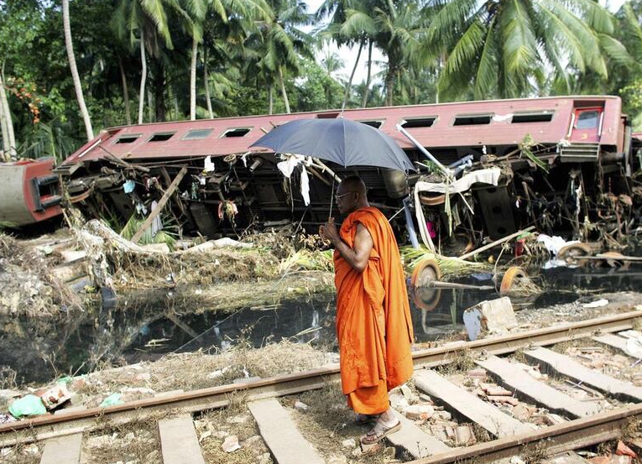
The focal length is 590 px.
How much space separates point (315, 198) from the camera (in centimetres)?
1246

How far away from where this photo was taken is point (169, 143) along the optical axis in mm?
13893

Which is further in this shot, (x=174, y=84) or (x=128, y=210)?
(x=174, y=84)

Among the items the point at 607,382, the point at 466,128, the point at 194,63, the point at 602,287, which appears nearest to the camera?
the point at 607,382

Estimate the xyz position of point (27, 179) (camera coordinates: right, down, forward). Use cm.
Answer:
(-689, -122, 1394)

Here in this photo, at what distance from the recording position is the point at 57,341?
7.64 metres

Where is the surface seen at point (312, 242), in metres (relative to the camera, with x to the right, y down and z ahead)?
(-0.16, 0.20, 11.63)

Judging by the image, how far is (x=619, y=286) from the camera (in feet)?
29.7

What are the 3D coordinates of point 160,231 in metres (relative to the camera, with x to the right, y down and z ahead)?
(-3.53, -0.02, 13.06)

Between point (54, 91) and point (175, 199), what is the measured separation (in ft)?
39.5

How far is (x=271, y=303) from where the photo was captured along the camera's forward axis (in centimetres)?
894

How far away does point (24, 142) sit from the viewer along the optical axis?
23.9 meters

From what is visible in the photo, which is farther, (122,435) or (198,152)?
(198,152)

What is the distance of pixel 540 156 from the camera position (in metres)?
10.5

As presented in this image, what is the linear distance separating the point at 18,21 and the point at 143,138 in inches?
418

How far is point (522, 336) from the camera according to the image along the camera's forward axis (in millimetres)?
5507

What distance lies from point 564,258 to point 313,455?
334 inches

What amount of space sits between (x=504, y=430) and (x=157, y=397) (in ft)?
8.03

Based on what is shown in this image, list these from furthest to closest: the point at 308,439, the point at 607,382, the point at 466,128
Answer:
the point at 466,128 > the point at 607,382 > the point at 308,439

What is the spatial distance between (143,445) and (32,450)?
27.6 inches

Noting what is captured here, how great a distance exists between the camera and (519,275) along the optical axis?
916cm

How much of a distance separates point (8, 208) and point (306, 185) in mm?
7703

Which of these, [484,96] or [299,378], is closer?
[299,378]
